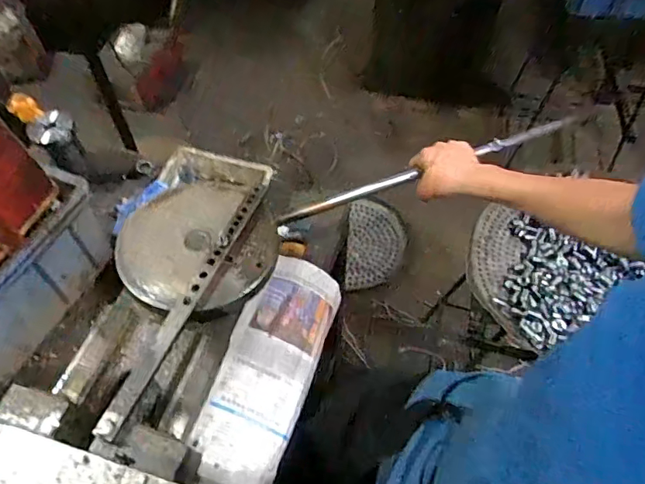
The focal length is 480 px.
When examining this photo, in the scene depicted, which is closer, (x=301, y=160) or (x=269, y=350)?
(x=269, y=350)

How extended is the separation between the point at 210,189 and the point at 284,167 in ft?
4.006

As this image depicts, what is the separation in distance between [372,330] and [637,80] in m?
1.513

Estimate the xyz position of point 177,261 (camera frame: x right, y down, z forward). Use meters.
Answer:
(-0.174, 0.024, 0.583)

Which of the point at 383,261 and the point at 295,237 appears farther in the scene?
the point at 383,261

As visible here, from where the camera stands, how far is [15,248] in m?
0.587

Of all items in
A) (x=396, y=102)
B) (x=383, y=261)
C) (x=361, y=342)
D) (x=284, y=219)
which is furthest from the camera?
(x=396, y=102)

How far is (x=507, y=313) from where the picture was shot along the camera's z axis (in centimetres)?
75.5

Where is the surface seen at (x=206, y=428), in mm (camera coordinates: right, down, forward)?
(-136, 218, 567)

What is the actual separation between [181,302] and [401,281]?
3.733 feet

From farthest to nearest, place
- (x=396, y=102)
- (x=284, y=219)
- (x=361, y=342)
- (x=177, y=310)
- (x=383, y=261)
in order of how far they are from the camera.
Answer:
1. (x=396, y=102)
2. (x=383, y=261)
3. (x=361, y=342)
4. (x=284, y=219)
5. (x=177, y=310)

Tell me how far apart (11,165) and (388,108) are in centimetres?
173.0

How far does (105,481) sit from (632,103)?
2.312 metres

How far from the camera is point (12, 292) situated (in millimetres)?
604

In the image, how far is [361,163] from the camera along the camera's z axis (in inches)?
76.81

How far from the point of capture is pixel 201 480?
0.539 m

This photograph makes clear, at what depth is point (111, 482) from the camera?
1.274ft

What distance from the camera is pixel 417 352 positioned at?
4.770 feet

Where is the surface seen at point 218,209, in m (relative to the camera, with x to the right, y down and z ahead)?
(-0.136, -0.043, 0.634)

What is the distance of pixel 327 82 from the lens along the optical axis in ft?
7.806

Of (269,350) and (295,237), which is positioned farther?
(295,237)

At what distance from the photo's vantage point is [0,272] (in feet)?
1.903

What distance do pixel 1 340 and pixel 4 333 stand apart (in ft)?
0.034
